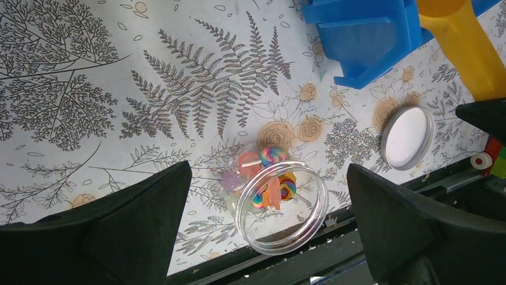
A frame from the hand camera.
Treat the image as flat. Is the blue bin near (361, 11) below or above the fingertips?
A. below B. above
B
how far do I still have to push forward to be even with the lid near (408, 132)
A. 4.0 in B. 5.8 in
B
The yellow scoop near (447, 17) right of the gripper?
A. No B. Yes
B
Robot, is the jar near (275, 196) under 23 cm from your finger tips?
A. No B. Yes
B
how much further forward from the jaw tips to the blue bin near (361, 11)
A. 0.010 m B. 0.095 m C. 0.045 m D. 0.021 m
B
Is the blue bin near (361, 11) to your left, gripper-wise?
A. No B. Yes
A
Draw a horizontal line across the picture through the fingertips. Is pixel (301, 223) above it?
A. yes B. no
B
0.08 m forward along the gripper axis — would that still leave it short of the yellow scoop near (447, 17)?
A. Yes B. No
A
